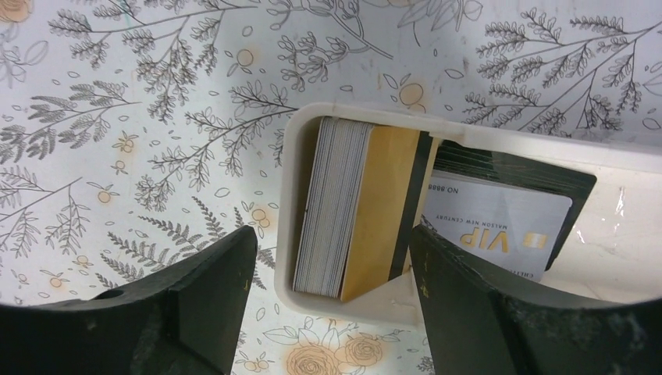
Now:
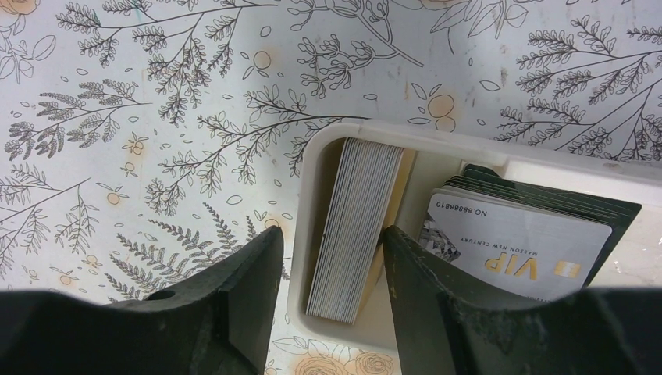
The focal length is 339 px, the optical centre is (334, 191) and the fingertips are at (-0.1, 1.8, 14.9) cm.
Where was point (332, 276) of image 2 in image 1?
[316, 249]
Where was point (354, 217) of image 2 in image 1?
[333, 193]
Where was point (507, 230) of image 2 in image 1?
[477, 206]
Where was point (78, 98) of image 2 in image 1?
[69, 99]
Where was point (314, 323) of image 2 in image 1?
[301, 299]
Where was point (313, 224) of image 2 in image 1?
[295, 206]
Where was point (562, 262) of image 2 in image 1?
[530, 233]
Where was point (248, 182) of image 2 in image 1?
[235, 174]
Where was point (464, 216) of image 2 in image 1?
[437, 194]
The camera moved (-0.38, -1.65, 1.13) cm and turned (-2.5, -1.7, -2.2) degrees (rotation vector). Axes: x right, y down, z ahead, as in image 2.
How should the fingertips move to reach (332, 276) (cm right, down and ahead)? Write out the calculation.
In image 1: (316, 249)
Lens distortion: small
With the camera's turn undone = (316, 249) rotated by (2.5, 1.7, 2.2) degrees = (324, 233)
Parallax in y = 233 − 276 = -43 px
Pixels from centre = 233 − 191 = 42 px
Depth = (focal length × move down − pixels from centre × move ahead) / parallax = (339 × (-1.65) − 42 × 1.13) / (-43) = (-559.35 − 47.46) / (-43) = -606.81 / (-43) = 14.1 cm
Right of the camera = (x − centre x) × depth / focal length = (332 − 334) × 14.1 / 339 = -0.1 cm
Down from the camera = (y − centre y) × depth / focal length = (276 − 191) × 14.1 / 339 = 3.5 cm
Offset = (right, down, depth) − fingertips = (-0.1, 3.5, 14.1) − (-0.1, 1.8, 14.9) = (0.0, 1.7, -0.8) cm
Between the fingers? yes
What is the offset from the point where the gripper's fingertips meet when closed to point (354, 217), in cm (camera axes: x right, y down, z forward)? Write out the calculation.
In image 1: (333, 193)
Lens distortion: small
With the camera's turn undone = (333, 193) rotated by (2.5, 1.7, 2.2) degrees = (343, 178)
Parallax in y = 178 − 217 = -39 px
Pixels from centre = 178 − 191 = -13 px
Depth = (focal length × move down − pixels from centre × move ahead) / parallax = (339 × (-1.65) − (-13) × 1.13) / (-39) = (-559.35 − (-14.69)) / (-39) = -544.66 / (-39) = 14.0 cm
Right of the camera = (x − centre x) × depth / focal length = (354 − 334) × 14.0 / 339 = 0.8 cm
Down from the camera = (y − centre y) × depth / focal length = (217 − 191) × 14.0 / 339 = 1.1 cm
Offset = (right, down, depth) − fingertips = (0.8, 1.1, 14.0) − (-0.1, 1.8, 14.9) = (0.9, -0.7, -0.9) cm
Between the fingers? maybe
